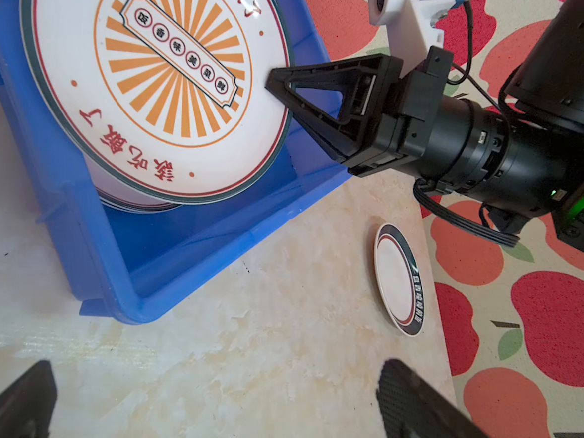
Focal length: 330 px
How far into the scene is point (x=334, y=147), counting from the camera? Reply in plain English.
Looks like 26.0 centimeters.
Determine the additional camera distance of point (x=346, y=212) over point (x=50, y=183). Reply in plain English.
Close to 44.8 centimeters.
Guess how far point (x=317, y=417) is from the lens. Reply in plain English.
41.5 centimeters.
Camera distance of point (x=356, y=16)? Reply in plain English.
56.6 centimeters from the camera.
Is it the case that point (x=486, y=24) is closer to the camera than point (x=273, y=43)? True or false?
False
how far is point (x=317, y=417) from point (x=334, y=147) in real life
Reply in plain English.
They're about 30.3 centimeters apart.
